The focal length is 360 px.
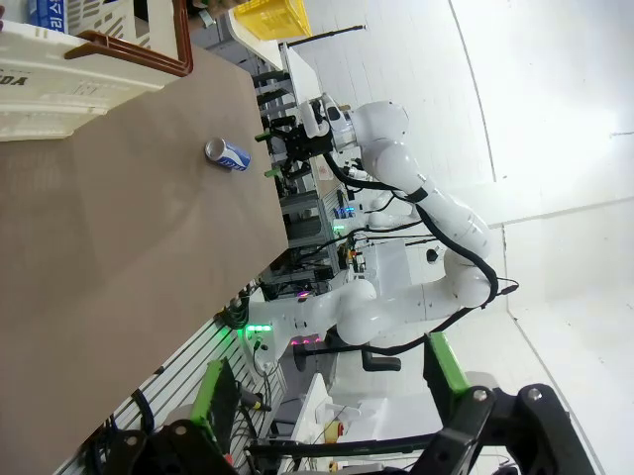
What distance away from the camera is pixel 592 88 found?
3.306 meters

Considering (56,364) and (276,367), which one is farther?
(276,367)

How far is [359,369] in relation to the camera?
163.56 inches

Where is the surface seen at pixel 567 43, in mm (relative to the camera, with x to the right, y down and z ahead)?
(3170, -2545, 3250)

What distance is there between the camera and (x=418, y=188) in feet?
2.522

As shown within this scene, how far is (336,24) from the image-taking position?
403.6 cm

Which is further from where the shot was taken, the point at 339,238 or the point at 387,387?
the point at 387,387

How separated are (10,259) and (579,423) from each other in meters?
3.437

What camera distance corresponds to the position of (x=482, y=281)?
824 millimetres

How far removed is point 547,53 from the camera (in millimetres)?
3393

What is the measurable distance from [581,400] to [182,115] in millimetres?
3528

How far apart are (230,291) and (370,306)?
1.308 feet

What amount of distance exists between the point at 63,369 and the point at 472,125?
4521mm

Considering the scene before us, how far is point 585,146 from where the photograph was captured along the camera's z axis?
3.549 meters

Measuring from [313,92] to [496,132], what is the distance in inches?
97.60

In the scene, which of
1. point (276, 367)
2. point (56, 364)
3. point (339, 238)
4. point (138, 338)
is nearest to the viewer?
point (56, 364)

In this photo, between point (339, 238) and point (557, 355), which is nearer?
point (339, 238)

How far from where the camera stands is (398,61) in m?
3.986

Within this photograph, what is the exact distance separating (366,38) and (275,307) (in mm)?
4110

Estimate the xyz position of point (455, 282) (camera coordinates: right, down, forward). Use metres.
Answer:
(0.348, 0.099, 0.859)

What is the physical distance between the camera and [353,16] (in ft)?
12.985

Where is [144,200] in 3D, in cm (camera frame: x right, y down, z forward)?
(-27.2, -6.7, 51.8)

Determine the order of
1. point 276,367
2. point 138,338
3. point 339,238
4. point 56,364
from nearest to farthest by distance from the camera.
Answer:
point 56,364, point 138,338, point 276,367, point 339,238
